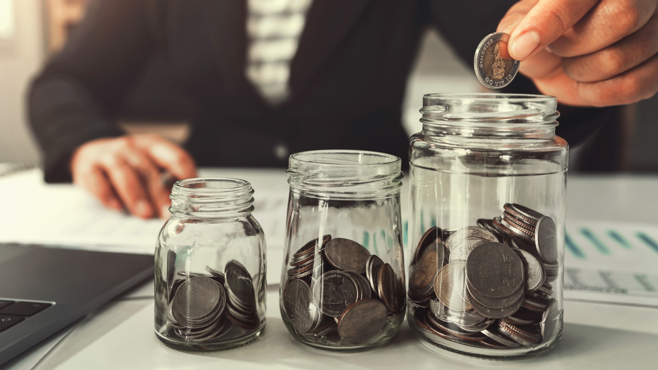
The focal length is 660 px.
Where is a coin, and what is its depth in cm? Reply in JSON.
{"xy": [495, 61], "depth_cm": 33.1}
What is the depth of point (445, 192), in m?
0.309
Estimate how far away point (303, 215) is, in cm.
30.7
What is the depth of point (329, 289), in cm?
28.8
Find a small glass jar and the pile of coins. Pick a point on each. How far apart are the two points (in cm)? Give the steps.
Small glass jar: pixel (488, 224), depth ≈ 29.6 cm
Pile of coins: pixel (487, 281), depth ≈ 27.9 cm
Gap in the image plane ≈ 2.3 cm
Depth gap = 29.6 − 27.9 = 1.7 cm
Distance = √(gap in the image plane² + depth gap²) = √(2.3² + 1.7²) = 2.9 cm
